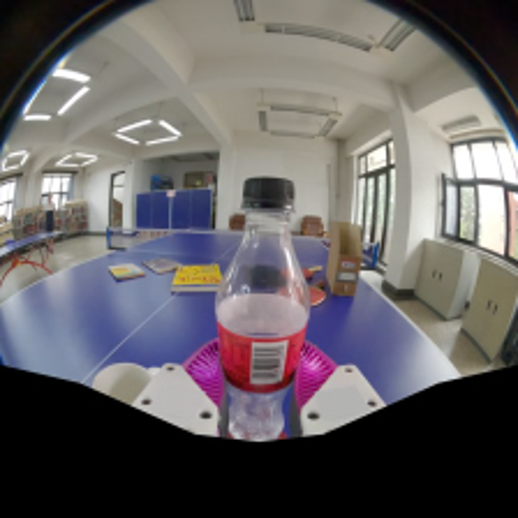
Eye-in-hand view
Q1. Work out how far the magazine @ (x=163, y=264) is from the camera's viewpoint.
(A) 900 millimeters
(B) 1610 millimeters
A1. (A)

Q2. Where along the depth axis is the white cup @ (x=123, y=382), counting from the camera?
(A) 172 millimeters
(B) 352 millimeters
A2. (A)

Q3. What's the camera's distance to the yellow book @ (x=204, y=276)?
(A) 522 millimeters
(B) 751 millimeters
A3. (B)

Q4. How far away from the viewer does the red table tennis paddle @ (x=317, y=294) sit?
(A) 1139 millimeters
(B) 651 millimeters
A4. (B)

